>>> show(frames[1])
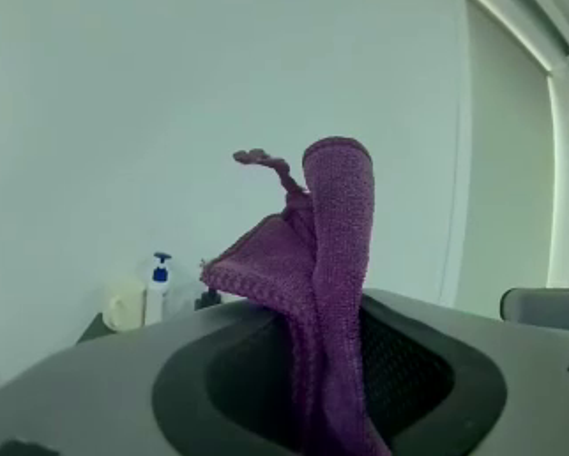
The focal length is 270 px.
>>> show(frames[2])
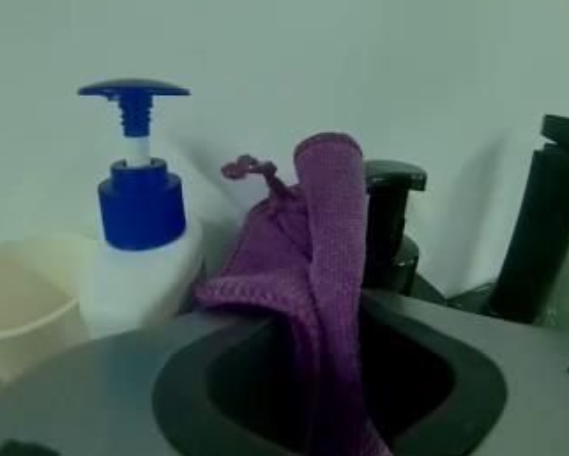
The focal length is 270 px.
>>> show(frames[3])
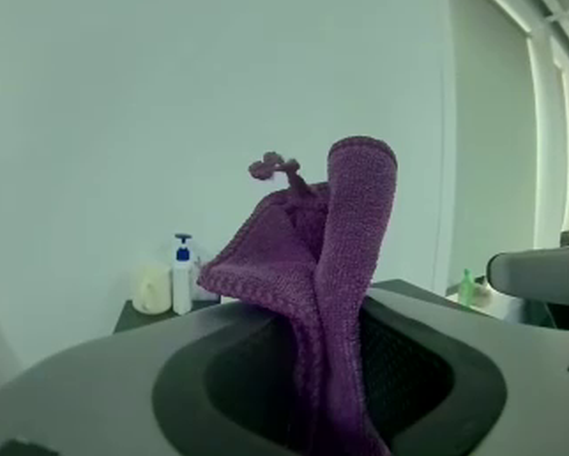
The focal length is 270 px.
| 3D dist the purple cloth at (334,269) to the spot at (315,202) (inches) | 1.1 |
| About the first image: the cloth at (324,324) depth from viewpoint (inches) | 3.7 |
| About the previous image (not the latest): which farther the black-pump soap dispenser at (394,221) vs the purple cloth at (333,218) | black-pump soap dispenser |
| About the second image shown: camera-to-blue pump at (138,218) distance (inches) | 3.4 |
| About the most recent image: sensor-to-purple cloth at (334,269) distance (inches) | 3.6 |
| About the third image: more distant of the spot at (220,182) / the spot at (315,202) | spot at (220,182) |
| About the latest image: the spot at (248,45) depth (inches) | 23.4 |
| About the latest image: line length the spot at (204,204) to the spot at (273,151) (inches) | 8.8 |
